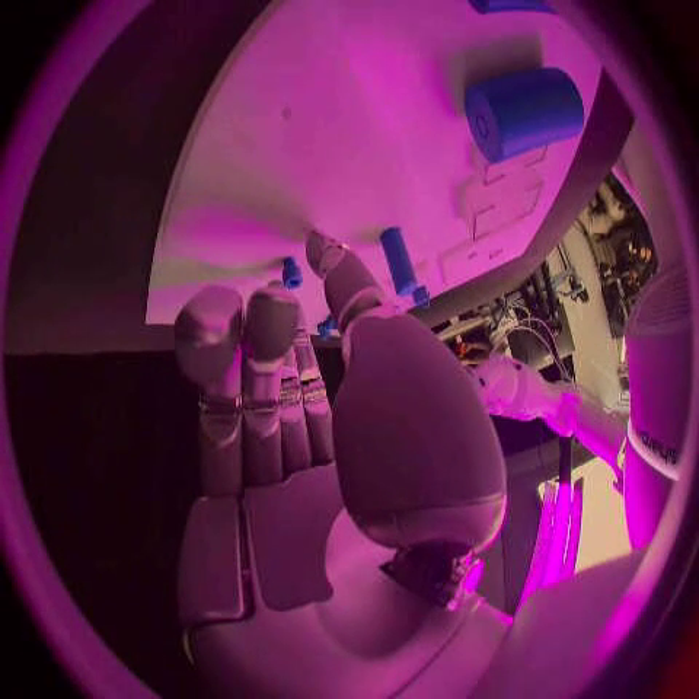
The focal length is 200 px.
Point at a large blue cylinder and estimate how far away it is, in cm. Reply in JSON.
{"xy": [392, 239], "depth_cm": 12.3}
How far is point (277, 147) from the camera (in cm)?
6.4
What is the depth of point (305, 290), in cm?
18.7
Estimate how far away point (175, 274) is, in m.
0.099
